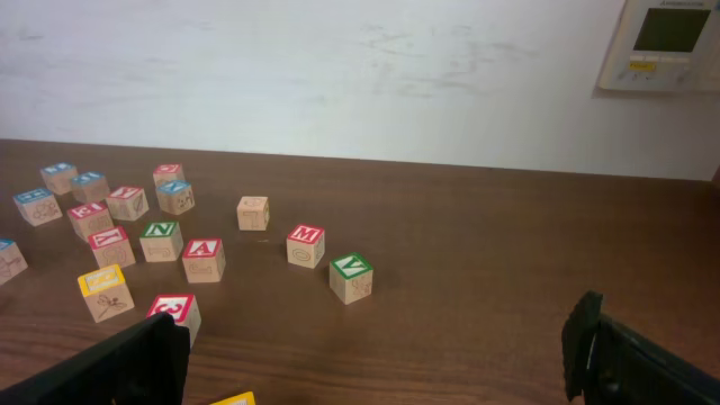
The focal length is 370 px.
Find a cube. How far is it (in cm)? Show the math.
Location: (104, 287)
Edge pixels: (97, 270), (114, 315)
Size in pixels = √((114 - 97)² + (315 - 270)²) = 48 px
True size ≈ 4.1 cm
Depth = focal length · true size / size in pixels = 370 · 4.1 / 48 = 31.6 cm
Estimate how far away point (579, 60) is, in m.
0.548
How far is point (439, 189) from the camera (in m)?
0.553
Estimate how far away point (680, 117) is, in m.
0.584
